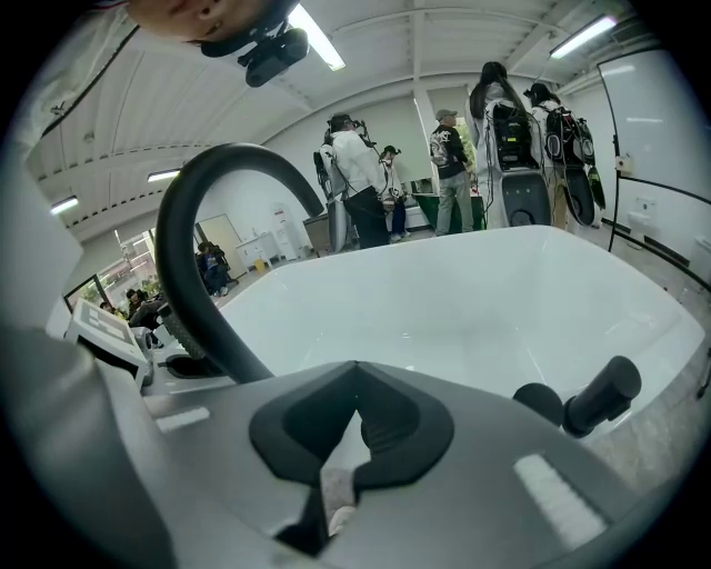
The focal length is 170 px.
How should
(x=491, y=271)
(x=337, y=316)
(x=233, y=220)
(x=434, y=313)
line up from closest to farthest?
(x=491, y=271) < (x=434, y=313) < (x=337, y=316) < (x=233, y=220)

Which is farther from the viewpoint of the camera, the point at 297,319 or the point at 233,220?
the point at 233,220

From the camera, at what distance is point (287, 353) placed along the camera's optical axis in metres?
0.802

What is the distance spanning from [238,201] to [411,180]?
3.847 m

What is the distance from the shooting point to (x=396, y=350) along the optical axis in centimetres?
77.0

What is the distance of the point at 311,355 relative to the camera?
2.813 feet

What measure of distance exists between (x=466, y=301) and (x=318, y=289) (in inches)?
28.41

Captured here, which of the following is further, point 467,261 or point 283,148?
point 283,148

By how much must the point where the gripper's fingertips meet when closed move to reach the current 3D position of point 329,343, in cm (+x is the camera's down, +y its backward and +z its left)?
(28.1, -78.6, 15.1)

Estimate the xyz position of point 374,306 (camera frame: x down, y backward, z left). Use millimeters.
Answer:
(112, -818, -83)

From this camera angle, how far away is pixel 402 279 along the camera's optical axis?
0.733 meters

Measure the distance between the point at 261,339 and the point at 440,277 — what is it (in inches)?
34.14

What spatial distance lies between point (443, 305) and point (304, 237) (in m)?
3.356

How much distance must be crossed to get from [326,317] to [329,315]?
0.027 metres

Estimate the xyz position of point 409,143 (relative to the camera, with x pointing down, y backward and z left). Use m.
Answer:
(-2.382, -2.330, -0.875)

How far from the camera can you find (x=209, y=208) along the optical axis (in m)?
3.194

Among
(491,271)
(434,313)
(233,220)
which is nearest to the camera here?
(491,271)

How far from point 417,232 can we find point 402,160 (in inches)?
51.76

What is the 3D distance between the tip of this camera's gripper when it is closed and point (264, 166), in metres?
0.181

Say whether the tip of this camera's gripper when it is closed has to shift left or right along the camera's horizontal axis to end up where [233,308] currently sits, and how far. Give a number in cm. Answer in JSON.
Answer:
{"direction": "left", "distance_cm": 54.1}

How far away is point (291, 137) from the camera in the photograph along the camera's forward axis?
247.8 centimetres

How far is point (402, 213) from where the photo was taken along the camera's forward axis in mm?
2650

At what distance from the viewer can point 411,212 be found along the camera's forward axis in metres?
2.764

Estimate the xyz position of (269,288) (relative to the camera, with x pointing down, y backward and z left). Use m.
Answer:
(0.026, -0.837, 0.472)

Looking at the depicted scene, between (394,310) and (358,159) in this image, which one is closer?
(394,310)

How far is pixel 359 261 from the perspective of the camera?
0.753m

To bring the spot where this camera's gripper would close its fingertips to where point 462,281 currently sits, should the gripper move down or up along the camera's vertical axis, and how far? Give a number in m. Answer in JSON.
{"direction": "up", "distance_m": 0.060}
